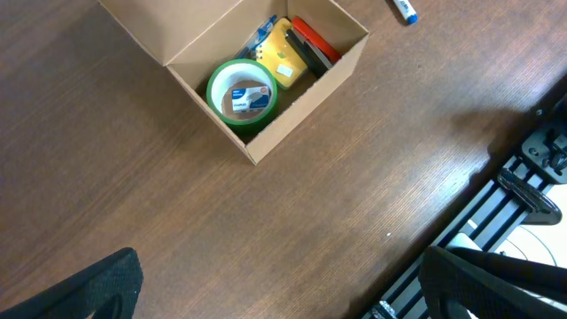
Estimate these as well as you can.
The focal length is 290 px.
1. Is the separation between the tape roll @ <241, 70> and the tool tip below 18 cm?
No.
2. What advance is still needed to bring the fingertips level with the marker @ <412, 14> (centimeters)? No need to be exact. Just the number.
40
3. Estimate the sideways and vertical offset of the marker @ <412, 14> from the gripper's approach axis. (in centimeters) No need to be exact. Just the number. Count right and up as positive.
(19, 8)
